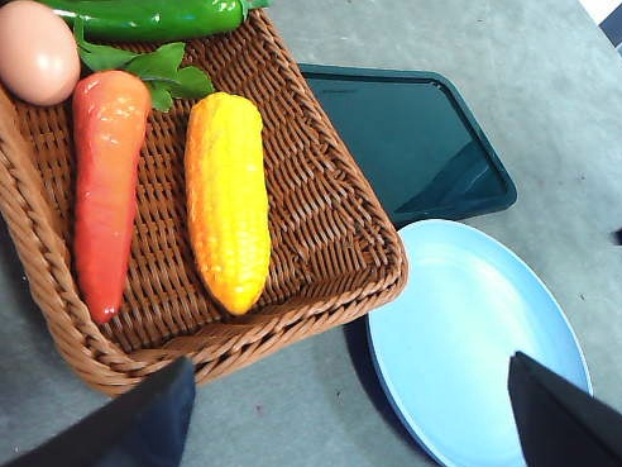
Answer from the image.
Q1. Estimate the camera's range to the surface at (613, 167).
A1. 0.714 m

Q2. Is the surface at (498, 153) farther from the camera than the surface at (607, 379), or is it the other way around?
A2. the surface at (498, 153)

Q3. Compute the norm of the vector from the surface at (613, 167) to the surface at (158, 428).
A3. 0.746 m

Q4. what is the distance from camera to the surface at (620, 114) minus the distance to the surface at (436, 282)
A4. 0.387 m

